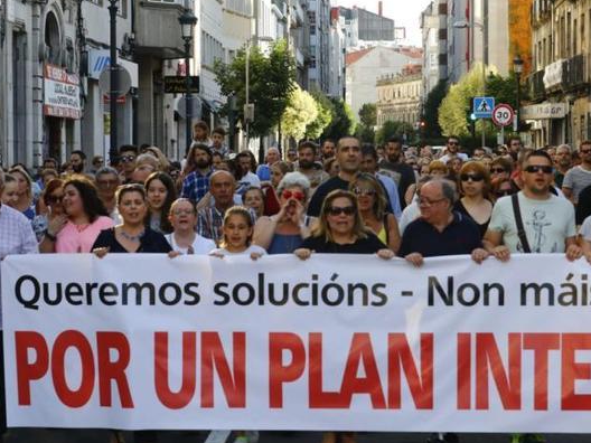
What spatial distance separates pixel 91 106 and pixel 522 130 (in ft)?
53.2

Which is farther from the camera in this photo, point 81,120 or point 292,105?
point 292,105

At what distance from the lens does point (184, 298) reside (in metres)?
9.64

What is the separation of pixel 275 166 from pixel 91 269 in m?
8.75

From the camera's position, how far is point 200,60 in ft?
203

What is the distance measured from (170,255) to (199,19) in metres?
52.0

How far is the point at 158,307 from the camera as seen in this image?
31.7 feet

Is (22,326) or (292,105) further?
(292,105)

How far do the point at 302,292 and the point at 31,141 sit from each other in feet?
74.4

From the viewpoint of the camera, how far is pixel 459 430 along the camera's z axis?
30.7 feet

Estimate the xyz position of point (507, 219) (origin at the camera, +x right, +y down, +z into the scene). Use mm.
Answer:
(1300, -10, 9968)

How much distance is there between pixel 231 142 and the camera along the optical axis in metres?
67.0

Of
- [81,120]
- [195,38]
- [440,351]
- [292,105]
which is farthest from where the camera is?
[292,105]

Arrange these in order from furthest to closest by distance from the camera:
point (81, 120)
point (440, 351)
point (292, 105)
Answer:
point (292, 105)
point (81, 120)
point (440, 351)

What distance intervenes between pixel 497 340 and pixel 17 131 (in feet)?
75.1

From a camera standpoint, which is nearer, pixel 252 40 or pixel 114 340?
pixel 114 340

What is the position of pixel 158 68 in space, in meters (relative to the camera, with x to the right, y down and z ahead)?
(-4.19, -4.67, 50.12)

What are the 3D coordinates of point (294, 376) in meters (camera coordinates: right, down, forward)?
(0.00, 0.90, 9.51)

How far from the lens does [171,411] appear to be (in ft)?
31.4

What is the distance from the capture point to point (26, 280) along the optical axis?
31.9 feet

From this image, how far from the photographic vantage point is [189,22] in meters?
37.8

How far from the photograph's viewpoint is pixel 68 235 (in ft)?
34.0

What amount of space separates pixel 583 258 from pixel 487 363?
2.68 ft
